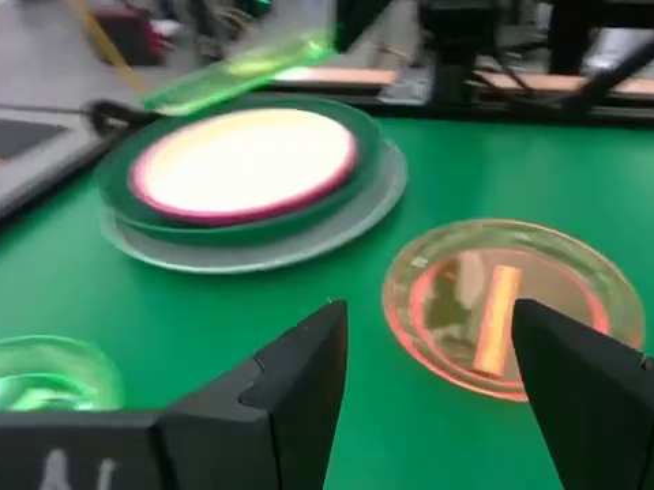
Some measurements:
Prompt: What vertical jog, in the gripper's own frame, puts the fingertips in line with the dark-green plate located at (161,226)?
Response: down 1.6 in

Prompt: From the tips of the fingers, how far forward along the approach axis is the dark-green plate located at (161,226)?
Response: roughly 8.7 in

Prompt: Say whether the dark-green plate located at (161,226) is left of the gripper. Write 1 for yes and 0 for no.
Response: 1

